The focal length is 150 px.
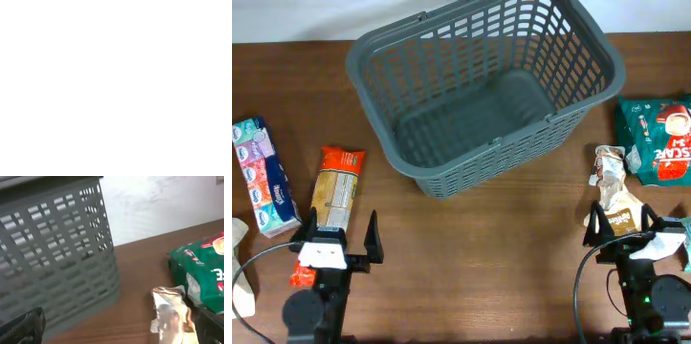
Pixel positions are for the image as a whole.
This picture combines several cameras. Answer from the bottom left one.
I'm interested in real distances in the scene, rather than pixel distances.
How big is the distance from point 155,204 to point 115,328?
1.472 feet

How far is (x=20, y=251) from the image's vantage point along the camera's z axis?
0.220 m

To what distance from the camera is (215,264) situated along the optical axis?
0.262m

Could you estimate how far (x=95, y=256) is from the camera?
276mm

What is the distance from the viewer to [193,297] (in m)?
0.260

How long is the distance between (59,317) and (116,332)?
0.379 feet

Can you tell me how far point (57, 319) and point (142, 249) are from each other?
35.4 cm

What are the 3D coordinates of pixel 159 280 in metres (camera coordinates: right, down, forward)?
(0.117, 0.051, 0.368)

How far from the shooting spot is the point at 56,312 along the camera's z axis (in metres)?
0.294

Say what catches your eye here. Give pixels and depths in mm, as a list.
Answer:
- container (43, 255): 235 mm
- crumpled brown foil sachet (171, 316): 226 mm

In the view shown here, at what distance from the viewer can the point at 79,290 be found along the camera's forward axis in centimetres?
29.3

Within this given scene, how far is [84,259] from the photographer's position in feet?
0.880

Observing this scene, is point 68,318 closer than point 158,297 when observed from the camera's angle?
No

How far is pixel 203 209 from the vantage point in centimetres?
54.4

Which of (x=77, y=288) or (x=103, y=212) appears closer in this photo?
(x=103, y=212)

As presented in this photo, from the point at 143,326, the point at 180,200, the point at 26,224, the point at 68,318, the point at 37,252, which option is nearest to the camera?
the point at 26,224

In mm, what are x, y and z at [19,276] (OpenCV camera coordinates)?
(-140, 25, 235)

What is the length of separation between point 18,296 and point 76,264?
0.103m
